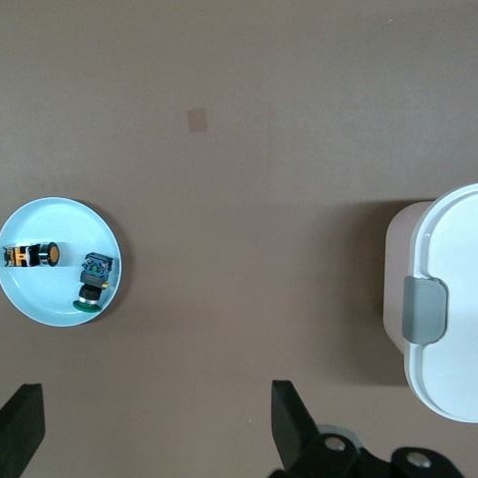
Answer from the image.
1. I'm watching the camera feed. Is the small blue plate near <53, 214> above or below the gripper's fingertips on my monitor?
Above
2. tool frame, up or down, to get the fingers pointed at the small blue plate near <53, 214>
Up
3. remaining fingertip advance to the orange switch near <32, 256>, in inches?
~14.2 inches
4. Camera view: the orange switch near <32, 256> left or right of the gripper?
Left
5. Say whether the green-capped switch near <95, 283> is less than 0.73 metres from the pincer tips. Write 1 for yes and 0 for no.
1
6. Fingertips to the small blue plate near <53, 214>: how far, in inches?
~17.1 inches
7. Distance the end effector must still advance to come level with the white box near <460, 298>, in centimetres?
~19.9 centimetres
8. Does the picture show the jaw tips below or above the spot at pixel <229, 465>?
Above
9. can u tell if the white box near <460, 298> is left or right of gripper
Right
